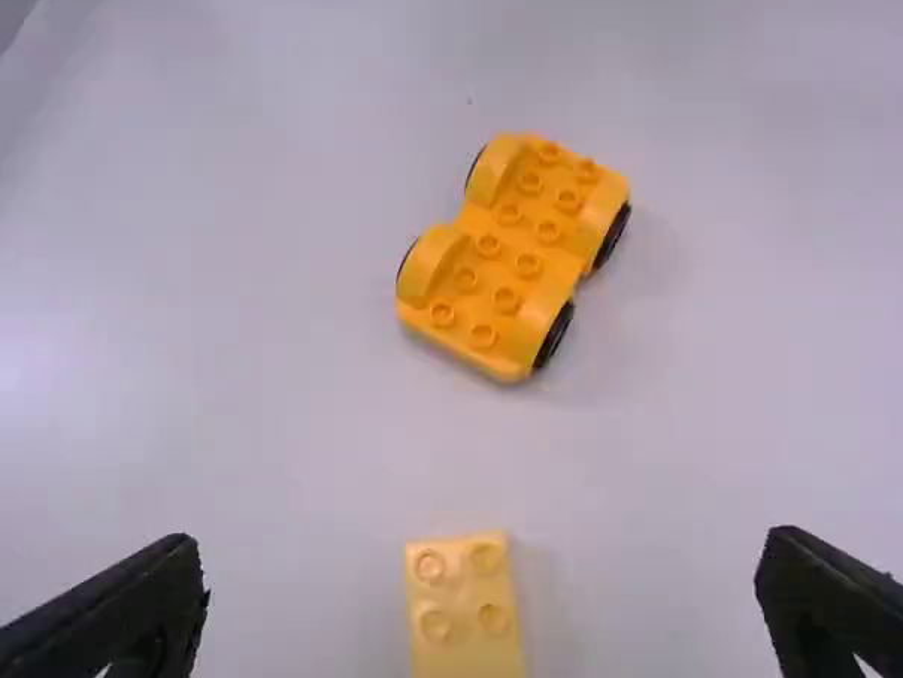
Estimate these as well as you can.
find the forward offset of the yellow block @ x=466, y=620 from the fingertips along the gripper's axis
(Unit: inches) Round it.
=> 2
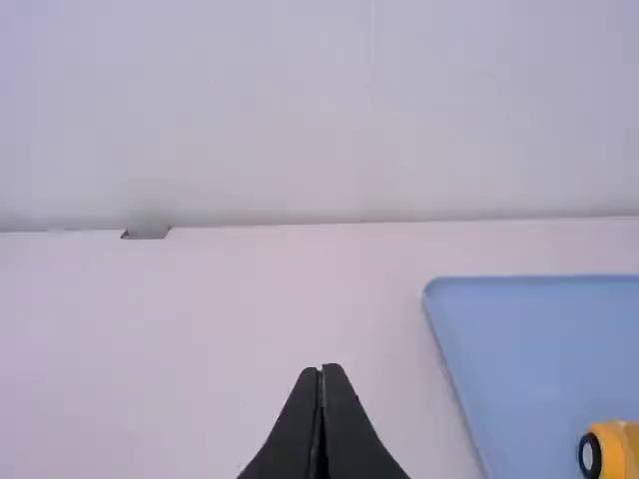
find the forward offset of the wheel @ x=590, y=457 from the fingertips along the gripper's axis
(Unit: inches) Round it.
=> 4
